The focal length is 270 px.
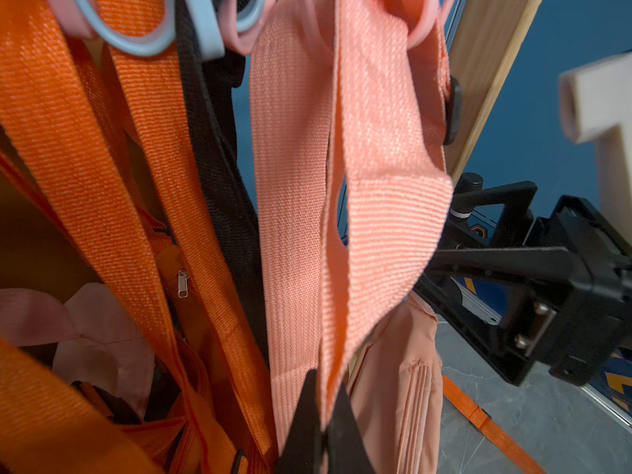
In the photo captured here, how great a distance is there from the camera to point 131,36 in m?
0.086

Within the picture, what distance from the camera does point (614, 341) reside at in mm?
112

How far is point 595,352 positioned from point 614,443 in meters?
0.584

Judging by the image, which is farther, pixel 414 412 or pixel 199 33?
pixel 414 412

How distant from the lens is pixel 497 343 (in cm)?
13.8

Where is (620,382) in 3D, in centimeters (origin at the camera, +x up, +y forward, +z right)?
(-27.8, 52.2, 62.2)

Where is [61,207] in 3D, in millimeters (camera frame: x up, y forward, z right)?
(10, 96, -89)

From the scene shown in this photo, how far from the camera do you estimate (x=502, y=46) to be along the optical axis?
18.2 centimetres

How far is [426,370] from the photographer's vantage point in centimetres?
27.5

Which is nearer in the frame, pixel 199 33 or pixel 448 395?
pixel 199 33

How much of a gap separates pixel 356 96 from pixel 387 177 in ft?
0.069

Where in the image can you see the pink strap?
[298, 206]

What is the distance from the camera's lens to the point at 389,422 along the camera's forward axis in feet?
0.913

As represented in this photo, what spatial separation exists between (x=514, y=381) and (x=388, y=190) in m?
0.133

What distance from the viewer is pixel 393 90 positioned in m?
0.075

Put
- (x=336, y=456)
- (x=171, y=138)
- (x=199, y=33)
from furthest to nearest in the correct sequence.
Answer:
1. (x=171, y=138)
2. (x=199, y=33)
3. (x=336, y=456)

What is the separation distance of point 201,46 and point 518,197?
22.1 centimetres

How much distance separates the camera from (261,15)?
83 mm
